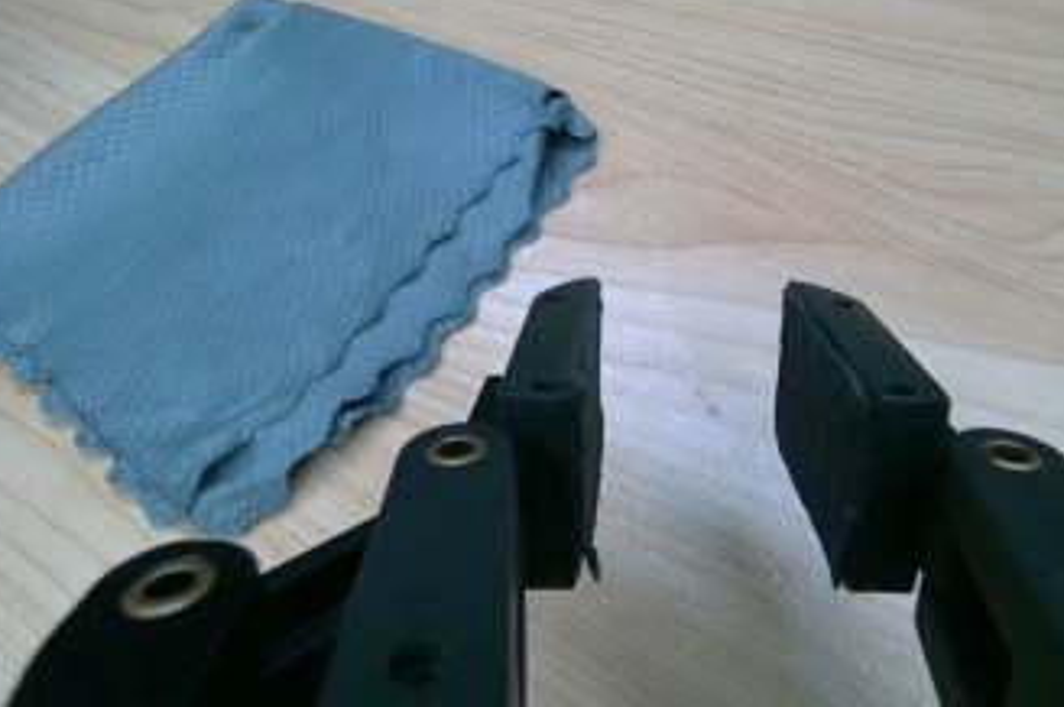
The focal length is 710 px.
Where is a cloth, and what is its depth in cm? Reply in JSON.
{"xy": [228, 261], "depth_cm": 17.2}
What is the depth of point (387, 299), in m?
0.16
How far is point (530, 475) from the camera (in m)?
0.07
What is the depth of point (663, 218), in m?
0.17
